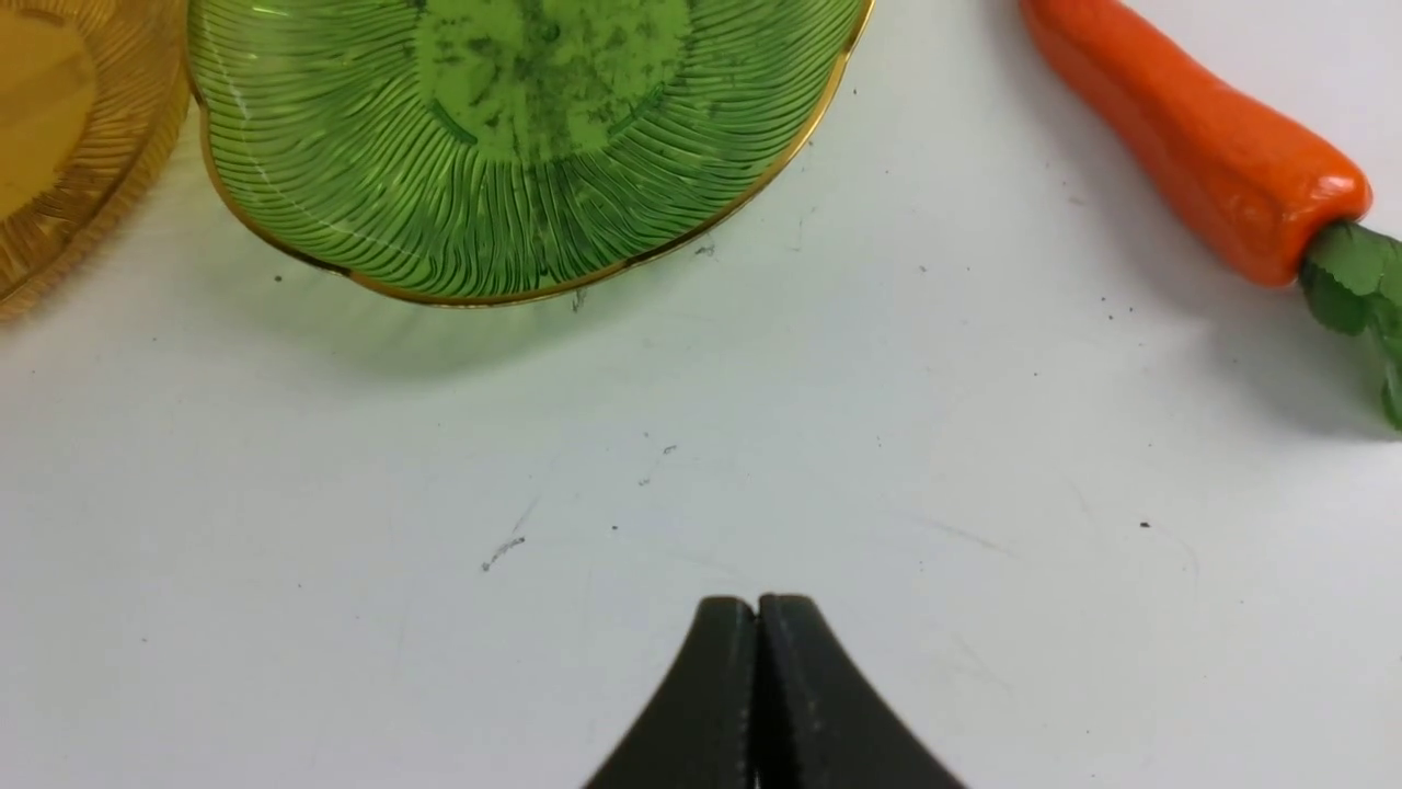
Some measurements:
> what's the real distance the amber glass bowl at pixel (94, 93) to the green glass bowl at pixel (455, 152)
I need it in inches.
Somewhere around 5.9 inches.
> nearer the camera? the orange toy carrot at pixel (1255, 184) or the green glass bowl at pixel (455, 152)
Closer: the orange toy carrot
